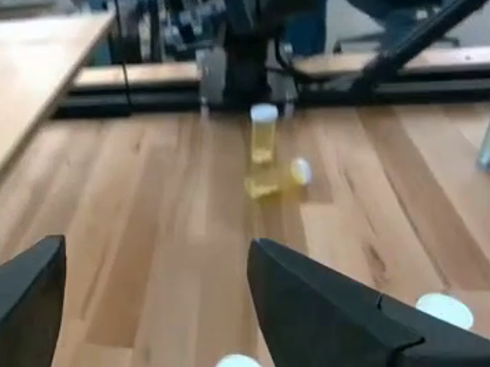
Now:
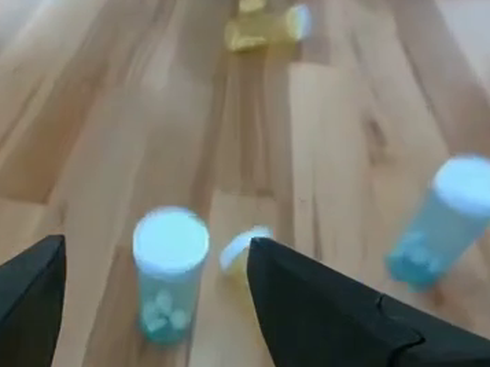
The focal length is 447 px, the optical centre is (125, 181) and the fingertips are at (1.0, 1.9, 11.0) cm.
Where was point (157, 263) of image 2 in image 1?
out of view
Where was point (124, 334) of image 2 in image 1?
out of view
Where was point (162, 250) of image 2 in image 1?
out of view
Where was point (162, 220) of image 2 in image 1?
[233, 366]
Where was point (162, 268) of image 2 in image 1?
out of view
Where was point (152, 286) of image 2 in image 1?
out of view
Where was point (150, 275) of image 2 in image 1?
out of view
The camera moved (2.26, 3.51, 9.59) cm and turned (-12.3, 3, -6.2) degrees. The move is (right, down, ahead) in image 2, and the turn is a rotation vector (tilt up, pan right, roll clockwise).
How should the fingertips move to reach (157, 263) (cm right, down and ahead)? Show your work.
Same point in image 1: out of view, so can't triangulate
Depth: about 14.5 cm
Right of the camera = (x - centre x) * depth / focal length = (157 - 125) * 14.5 / 447 = 1.0 cm
Down from the camera = (y - centre y) * depth / focal length = (263 - 181) * 14.5 / 447 = 2.7 cm
From the fingertips = (right, down, depth) - fingertips = (1.0, 2.7, 14.5) - (1.0, 1.9, 11.0) = (0.0, 0.8, 3.5) cm
Between the fingers? no
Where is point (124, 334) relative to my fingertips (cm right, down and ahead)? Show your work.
Same point in image 1: out of view, so can't triangulate
Depth: about 18.9 cm
Right of the camera = (x - centre x) * depth / focal length = (124 - 125) * 18.9 / 447 = 0.0 cm
Down from the camera = (y - centre y) * depth / focal length = (334 - 181) * 18.9 / 447 = 6.5 cm
From the fingertips = (right, down, depth) - fingertips = (0.0, 6.5, 18.9) - (1.0, 1.9, 11.0) = (-1.0, 4.6, 7.9) cm
Between the fingers? no
